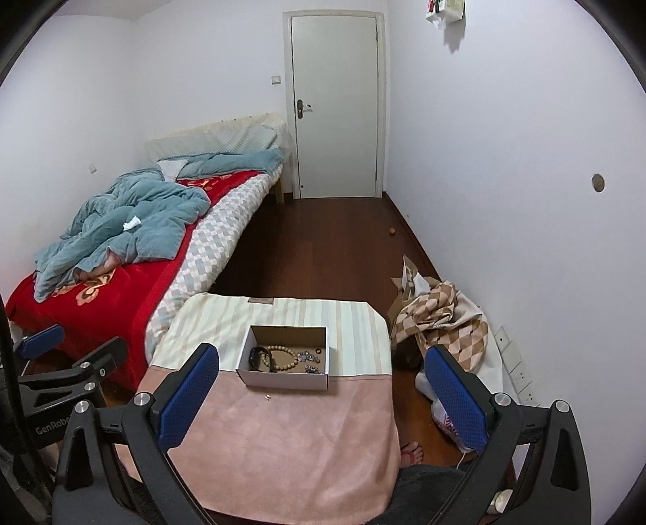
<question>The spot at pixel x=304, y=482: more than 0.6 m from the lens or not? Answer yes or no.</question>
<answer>No</answer>
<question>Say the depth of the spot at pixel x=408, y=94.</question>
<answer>1.40 m</answer>
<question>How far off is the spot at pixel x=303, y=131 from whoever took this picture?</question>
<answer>2.10 m</answer>
